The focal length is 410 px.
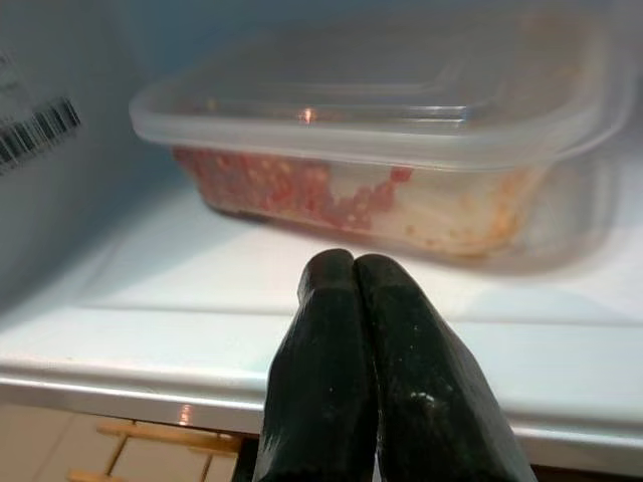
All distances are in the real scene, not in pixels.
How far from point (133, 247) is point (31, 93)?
9.1cm

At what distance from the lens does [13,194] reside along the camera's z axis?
18.6 cm

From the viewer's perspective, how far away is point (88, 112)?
0.23 m

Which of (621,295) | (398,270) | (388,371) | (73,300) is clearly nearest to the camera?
(388,371)

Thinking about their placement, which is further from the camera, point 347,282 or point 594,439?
point 594,439

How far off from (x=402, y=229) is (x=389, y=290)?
0.323 ft

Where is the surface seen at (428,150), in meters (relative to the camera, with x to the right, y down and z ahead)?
(0.033, -0.027, 0.128)

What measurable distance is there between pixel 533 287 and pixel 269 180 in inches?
4.62

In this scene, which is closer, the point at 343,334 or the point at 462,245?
the point at 343,334

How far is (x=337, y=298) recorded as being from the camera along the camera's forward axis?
0.07 m

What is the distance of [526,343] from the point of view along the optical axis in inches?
5.11

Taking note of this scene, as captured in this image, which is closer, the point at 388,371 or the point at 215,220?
the point at 388,371

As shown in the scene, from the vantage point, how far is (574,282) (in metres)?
0.15

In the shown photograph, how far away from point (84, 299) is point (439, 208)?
0.547 feet

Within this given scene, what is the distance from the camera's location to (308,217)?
0.19 meters

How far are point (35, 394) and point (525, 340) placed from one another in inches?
7.56

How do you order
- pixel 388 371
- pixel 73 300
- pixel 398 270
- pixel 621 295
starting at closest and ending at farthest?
1. pixel 388 371
2. pixel 398 270
3. pixel 621 295
4. pixel 73 300

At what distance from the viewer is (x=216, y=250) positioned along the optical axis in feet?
0.67

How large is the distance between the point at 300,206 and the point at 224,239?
0.158 feet

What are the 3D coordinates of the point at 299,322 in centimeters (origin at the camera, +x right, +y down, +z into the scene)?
(-0.4, 1.5, 6.8)

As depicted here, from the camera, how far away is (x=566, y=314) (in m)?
0.14

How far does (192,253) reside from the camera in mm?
205

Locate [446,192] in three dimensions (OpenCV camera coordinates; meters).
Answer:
(0.043, -0.015, 0.143)
